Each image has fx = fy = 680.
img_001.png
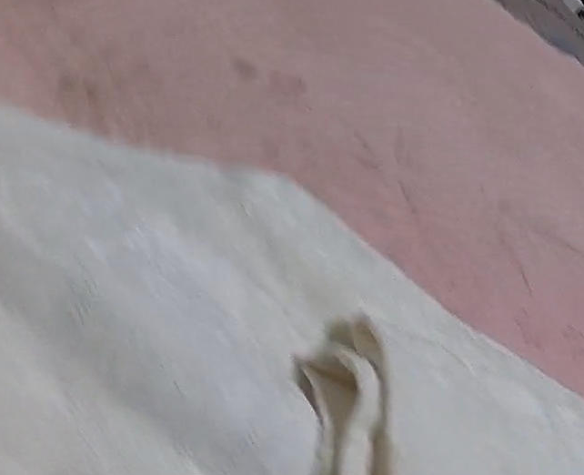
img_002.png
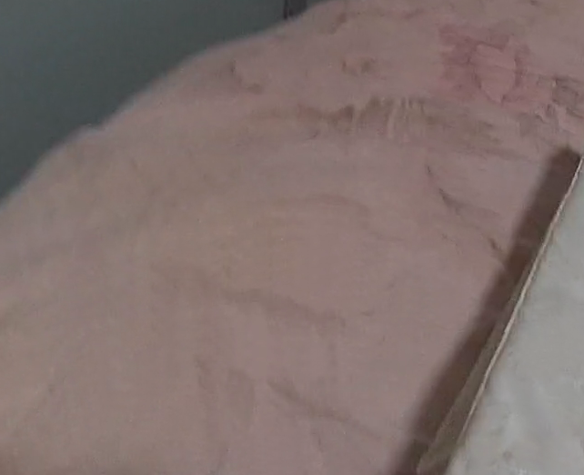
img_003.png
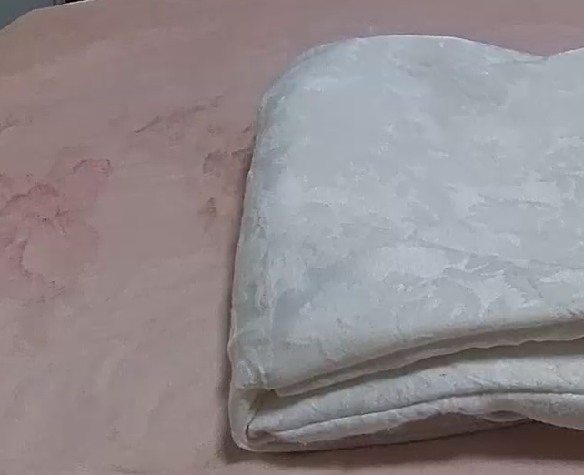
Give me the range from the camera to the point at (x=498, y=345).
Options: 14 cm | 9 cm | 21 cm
14 cm
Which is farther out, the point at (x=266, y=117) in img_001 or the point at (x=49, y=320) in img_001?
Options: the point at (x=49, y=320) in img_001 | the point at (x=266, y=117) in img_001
the point at (x=266, y=117) in img_001
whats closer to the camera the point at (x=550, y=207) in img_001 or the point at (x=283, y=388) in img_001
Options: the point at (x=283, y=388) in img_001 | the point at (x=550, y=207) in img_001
the point at (x=283, y=388) in img_001
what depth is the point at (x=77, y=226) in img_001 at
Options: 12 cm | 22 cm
22 cm
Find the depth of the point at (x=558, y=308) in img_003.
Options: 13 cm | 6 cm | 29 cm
13 cm
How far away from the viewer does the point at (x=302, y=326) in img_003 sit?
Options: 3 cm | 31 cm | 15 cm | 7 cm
15 cm
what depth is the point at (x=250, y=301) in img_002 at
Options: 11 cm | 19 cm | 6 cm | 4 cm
19 cm
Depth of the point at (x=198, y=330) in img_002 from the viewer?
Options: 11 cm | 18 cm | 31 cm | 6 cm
18 cm
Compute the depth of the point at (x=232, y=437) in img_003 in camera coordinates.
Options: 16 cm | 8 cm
16 cm
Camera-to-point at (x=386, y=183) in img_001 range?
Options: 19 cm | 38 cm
38 cm
